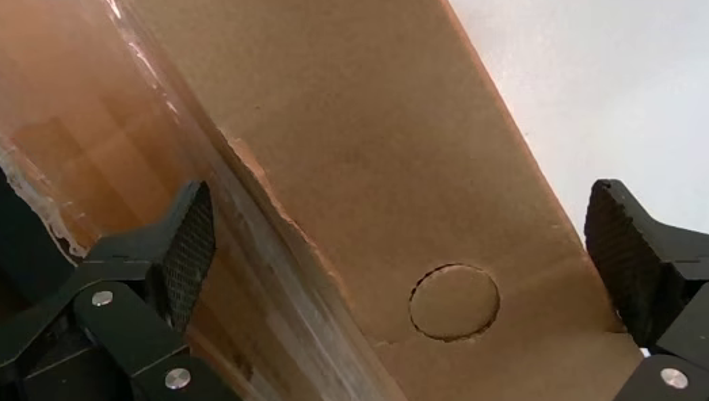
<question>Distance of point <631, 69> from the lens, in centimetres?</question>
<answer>36.6</answer>
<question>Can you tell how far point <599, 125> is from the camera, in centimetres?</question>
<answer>38.0</answer>
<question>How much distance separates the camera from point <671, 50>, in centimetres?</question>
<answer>36.3</answer>
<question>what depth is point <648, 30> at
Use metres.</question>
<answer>0.357</answer>
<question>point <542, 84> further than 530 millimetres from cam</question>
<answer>nope</answer>
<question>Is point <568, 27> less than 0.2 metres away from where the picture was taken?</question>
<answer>nope</answer>
